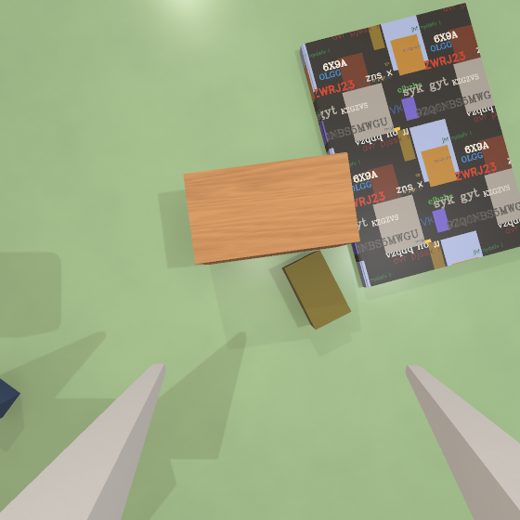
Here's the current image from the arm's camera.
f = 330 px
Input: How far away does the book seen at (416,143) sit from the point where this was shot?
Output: 24.5 centimetres or so.
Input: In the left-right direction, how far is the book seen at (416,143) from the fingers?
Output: Around 10.8 centimetres to the right.
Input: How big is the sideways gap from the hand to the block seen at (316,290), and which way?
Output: My estimate is 3.0 centimetres to the right.
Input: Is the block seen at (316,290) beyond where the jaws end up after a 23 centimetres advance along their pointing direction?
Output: No.
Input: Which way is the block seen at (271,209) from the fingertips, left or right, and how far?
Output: From here, 0.2 centimetres to the left.
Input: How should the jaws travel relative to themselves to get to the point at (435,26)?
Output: The move is 12.4 centimetres to the right, 14.7 centimetres up and 20.4 centimetres forward.
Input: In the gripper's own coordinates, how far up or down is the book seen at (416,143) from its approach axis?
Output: Shift 6.6 centimetres up to line up.
